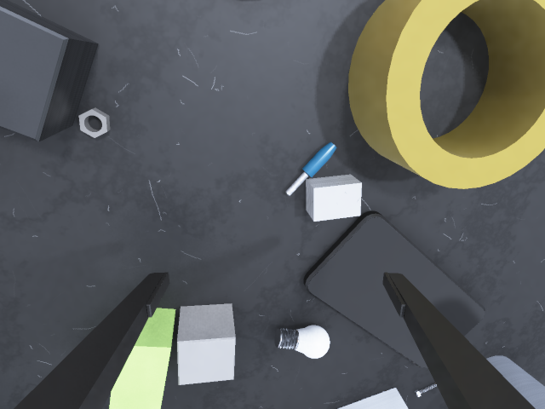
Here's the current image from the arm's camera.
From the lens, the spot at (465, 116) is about 227 millimetres away.
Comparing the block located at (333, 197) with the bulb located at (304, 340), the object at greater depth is the bulb.
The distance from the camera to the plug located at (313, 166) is 213 millimetres.
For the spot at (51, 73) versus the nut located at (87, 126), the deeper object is the nut located at (87, 126).
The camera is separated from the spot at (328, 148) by 211 millimetres.
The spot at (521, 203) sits 261 millimetres from the camera.
